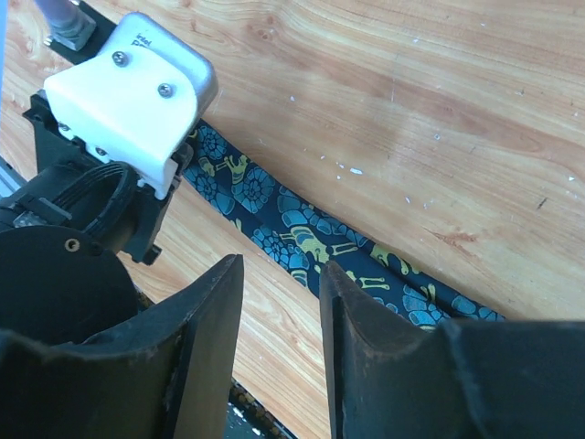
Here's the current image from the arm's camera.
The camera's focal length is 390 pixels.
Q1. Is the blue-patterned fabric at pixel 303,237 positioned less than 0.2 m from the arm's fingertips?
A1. Yep.

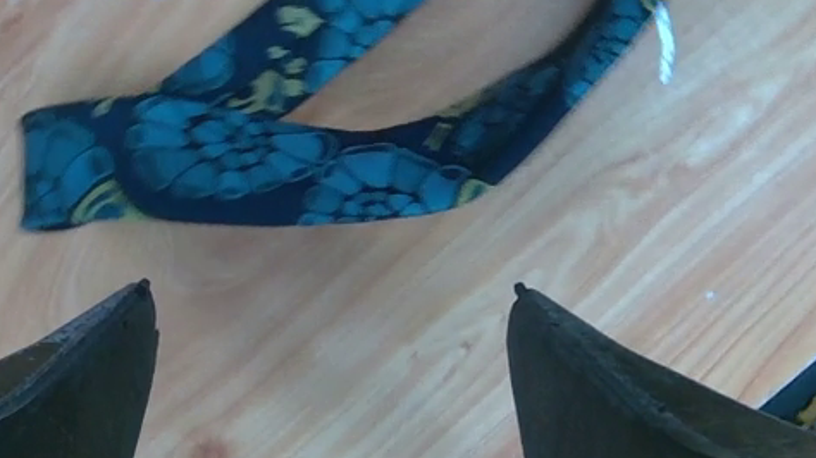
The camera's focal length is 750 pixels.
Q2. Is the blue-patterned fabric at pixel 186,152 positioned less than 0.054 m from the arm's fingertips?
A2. Nope.

